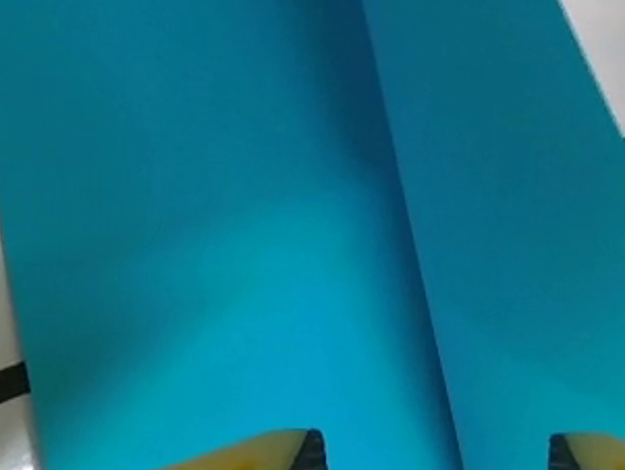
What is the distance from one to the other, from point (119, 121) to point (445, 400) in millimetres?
85

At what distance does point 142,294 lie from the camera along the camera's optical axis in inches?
4.30

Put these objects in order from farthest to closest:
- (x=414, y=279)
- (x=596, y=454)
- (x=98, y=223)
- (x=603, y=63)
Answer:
(x=603, y=63) → (x=414, y=279) → (x=98, y=223) → (x=596, y=454)

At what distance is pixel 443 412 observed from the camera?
15.6cm

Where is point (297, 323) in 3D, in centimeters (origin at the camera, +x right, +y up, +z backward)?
(-0.2, -1.3, -12.8)

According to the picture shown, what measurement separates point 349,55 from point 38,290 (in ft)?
0.179

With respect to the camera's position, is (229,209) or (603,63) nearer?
(229,209)

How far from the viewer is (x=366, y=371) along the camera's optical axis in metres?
0.140

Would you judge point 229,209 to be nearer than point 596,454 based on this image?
No

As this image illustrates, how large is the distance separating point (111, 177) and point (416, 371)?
2.73 inches

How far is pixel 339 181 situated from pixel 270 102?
0.72 inches

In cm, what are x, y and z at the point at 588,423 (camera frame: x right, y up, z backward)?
(4.2, -2.9, -12.3)

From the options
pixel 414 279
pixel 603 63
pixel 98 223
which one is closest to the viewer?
pixel 98 223

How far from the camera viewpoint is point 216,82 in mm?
110

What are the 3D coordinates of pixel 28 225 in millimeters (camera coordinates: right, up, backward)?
(-32, 1, -98)

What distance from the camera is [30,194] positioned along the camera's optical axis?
9.7 cm

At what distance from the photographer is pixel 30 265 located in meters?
0.099

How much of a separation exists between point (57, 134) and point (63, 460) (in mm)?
40

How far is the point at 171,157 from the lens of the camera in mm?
108

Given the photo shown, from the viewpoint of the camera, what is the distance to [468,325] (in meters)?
0.125

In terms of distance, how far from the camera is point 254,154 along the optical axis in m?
0.116

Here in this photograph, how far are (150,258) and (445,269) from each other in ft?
0.139

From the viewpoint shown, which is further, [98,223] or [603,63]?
[603,63]
